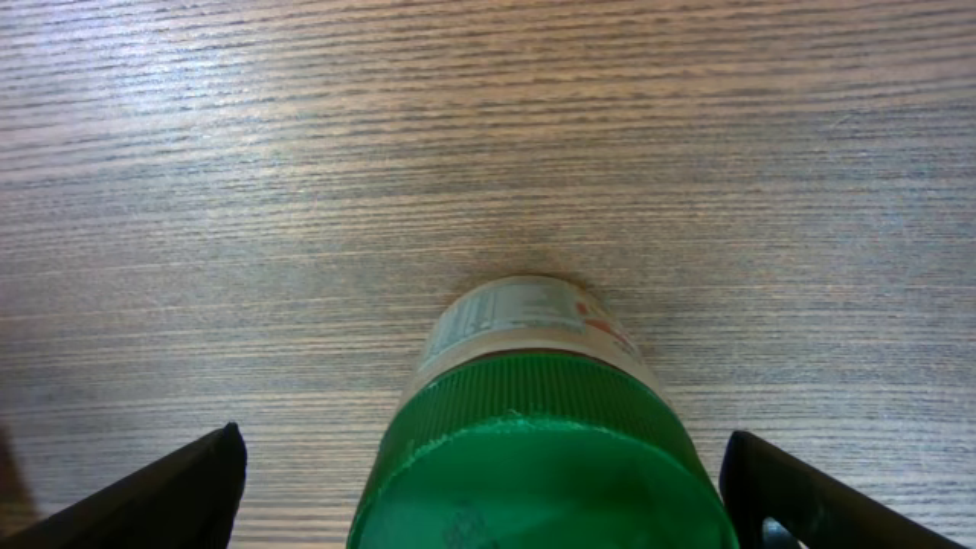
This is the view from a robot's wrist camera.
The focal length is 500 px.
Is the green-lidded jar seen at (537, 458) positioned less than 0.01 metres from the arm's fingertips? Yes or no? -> no
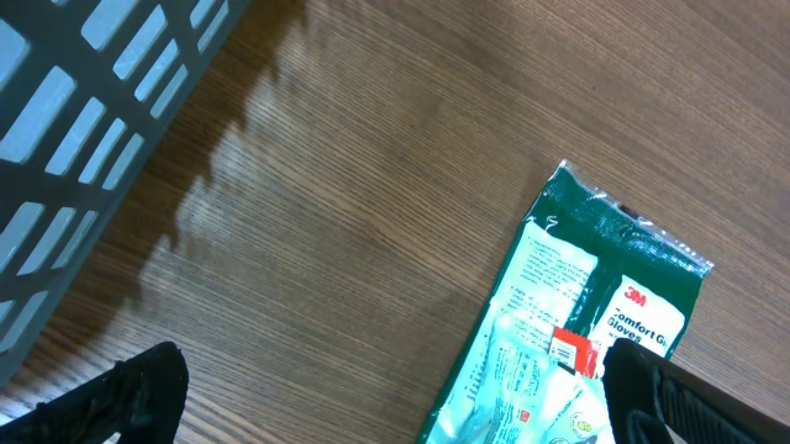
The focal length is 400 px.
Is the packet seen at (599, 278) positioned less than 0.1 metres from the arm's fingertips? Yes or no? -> no
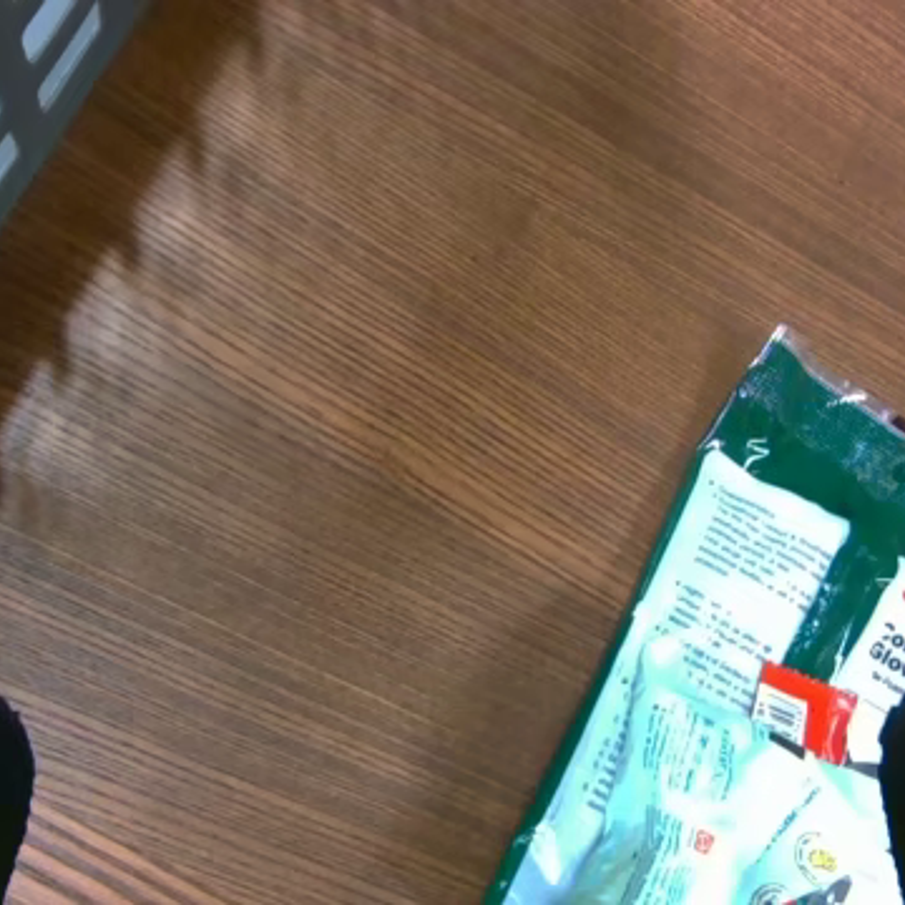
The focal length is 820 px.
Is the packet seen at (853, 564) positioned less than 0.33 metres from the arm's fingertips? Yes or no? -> yes
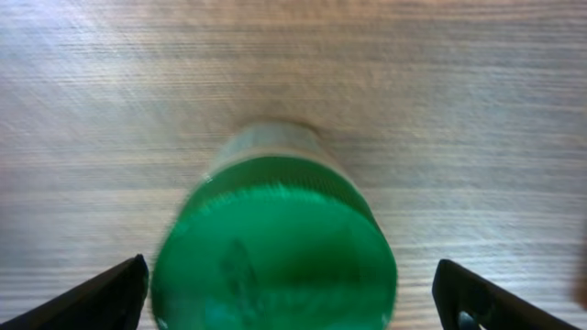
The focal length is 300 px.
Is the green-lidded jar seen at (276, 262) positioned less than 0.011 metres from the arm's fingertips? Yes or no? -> no
